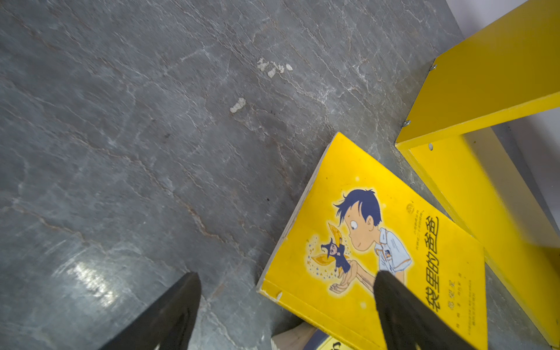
How far ahead of the fingertips, along the approach axis, is the yellow cartoon cover at pixel (x=362, y=226) in centimetres? No need to be exact.
Answer:
8
Is the yellow cartoon cover at pixel (x=362, y=226) left or right of the gripper, and by how much in centimetres? No need to be exact. Use signs: + is right.
Answer:
7
